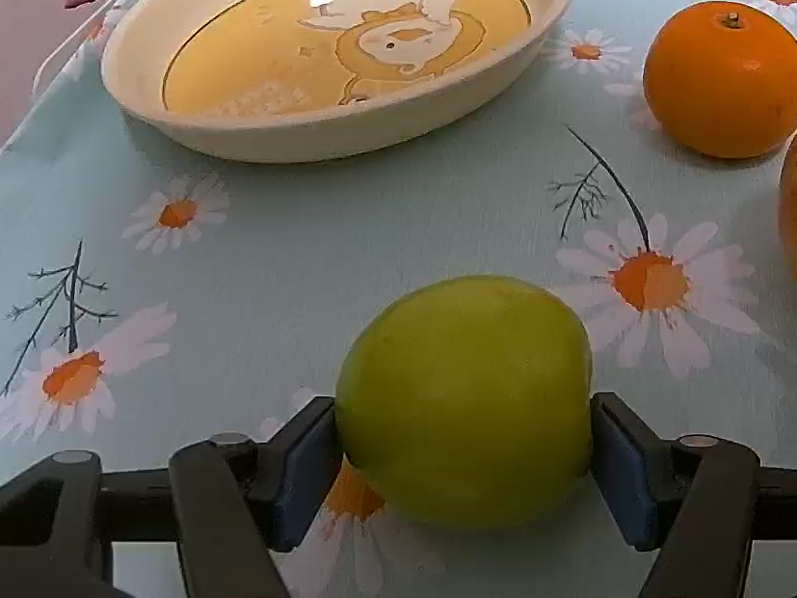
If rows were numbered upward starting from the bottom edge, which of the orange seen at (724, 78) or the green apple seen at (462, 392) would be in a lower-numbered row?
the green apple
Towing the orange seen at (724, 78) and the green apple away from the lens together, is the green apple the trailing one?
yes
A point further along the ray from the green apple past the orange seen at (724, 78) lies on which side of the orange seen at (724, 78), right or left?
right
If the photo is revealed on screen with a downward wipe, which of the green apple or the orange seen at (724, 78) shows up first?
the orange
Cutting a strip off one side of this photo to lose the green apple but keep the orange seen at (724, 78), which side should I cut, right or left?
left
